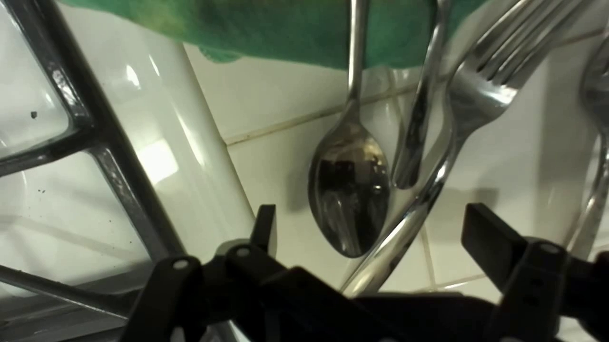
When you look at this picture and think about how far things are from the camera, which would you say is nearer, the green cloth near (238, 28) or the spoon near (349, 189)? green cloth
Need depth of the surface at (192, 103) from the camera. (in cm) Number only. 15.6
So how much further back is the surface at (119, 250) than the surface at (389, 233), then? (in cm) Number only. 4.5
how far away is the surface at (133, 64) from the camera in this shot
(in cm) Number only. 15.1
